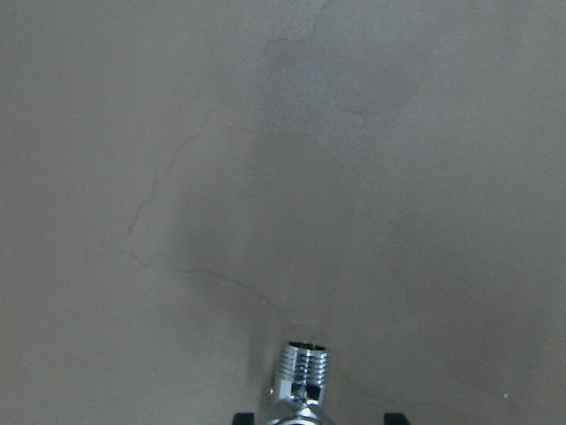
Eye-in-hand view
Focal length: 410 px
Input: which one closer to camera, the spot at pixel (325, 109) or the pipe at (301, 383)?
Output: the pipe at (301, 383)
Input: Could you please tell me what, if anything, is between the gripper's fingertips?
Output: A shiny threaded metal fitting
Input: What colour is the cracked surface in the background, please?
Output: The cracked surface is a dull grey.
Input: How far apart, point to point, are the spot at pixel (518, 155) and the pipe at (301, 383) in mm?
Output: roughly 148 millimetres
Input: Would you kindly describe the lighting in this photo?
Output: The lighting is rather dim, giving the scene a dull, muted look.
